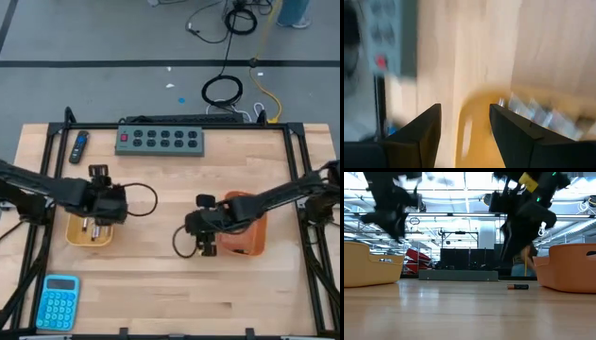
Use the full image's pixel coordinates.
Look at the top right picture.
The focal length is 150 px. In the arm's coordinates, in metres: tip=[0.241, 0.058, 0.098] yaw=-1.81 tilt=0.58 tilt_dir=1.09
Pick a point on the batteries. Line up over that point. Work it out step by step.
Batteries: at (537, 114)
Spot straight below the gripper: (506, 84)
Gap right in the image ≈ 0.039 m
Gap up in the image ≈ -0.034 m
Image right, in the arm's axes = (cos(yaw), sin(yaw)) = (cos(-1.81), sin(-1.81)) = (-0.237, -0.972)
Image up, in the arm's axes = (-sin(yaw), cos(yaw)) = (0.972, -0.237)
Move = gap right × image right + gap up × image up = 0.039 × (-0.237, -0.972) + (-0.034) × (0.972, -0.237) = (-0.042, -0.030) m
Target = tip + move = (0.241, 0.058) + (-0.042, -0.030) = (0.199, 0.028) m
Distance to move = √((-0.042)² + (-0.030)²) = 0.052 m
Lined up already (within 0.02 m)? 0.052 ≥ 0.02, so no
